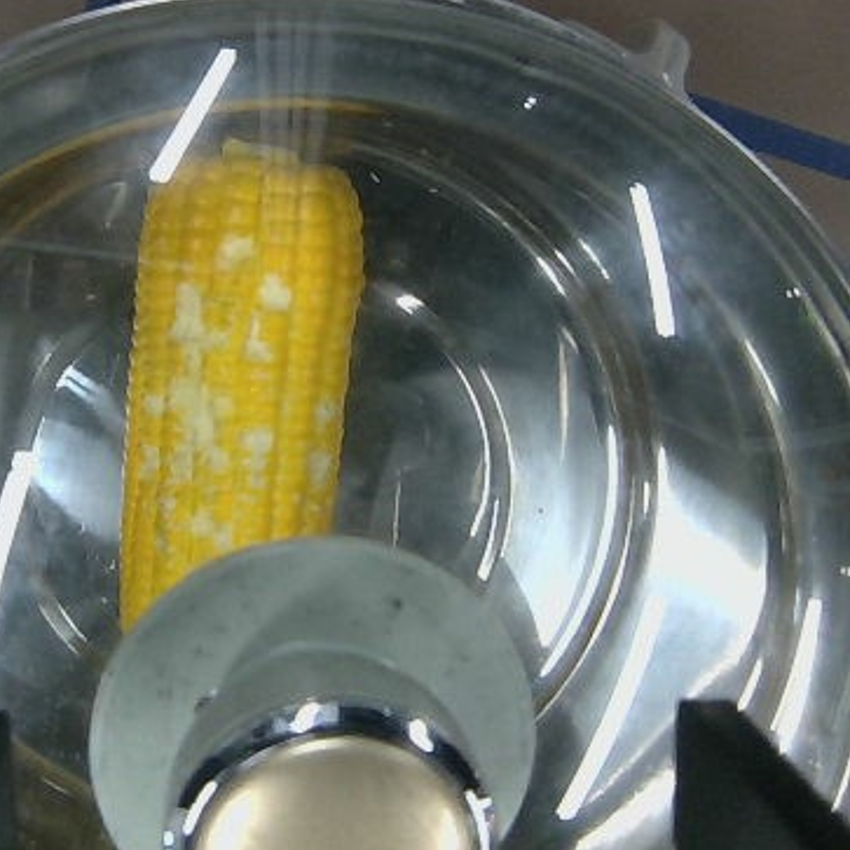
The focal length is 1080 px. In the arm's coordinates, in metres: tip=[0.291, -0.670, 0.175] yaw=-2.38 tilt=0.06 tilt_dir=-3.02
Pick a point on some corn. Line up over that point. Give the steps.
Corn: at (247, 275)
Spot straight below the gripper: (337, 734)
Offset right in the picture ≈ -0.009 m
Offset up in the picture ≈ 0.063 m
Picture right, in the arm's axes = (cos(yaw), sin(yaw)) = (cos(-2.38), sin(-2.38)) = (-0.724, -0.690)
Picture up, in the arm's axes = (-sin(yaw), cos(yaw)) = (0.690, -0.724)
Move = offset right × picture right + offset up × picture up = -0.009 × (-0.724, -0.690) + 0.063 × (0.690, -0.724) = (0.050, -0.039) m
Goal = tip + move = (0.291, -0.670) + (0.050, -0.039) = (0.341, -0.709) m
Distance to move = √(0.050² + (-0.039)²) = 0.063 m
Lined up to begin with (within 0.02 m)? 0.063 ≥ 0.02, so no
